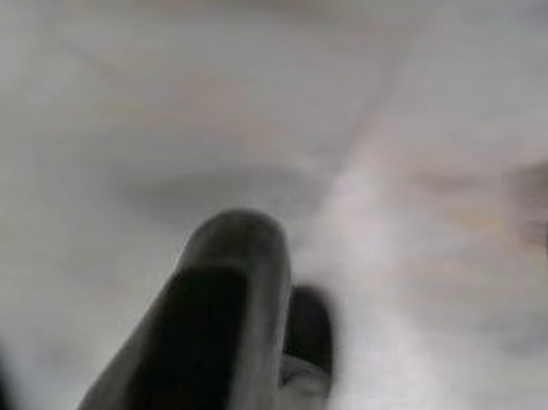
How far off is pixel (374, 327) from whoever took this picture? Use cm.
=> ~62.9cm.
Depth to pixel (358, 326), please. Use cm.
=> ~63.1cm.
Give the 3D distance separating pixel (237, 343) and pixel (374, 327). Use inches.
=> ~23.0in.
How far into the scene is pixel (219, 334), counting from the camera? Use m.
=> ~0.065m.
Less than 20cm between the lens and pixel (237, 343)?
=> Yes.
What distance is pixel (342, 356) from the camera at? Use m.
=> ~0.631m.
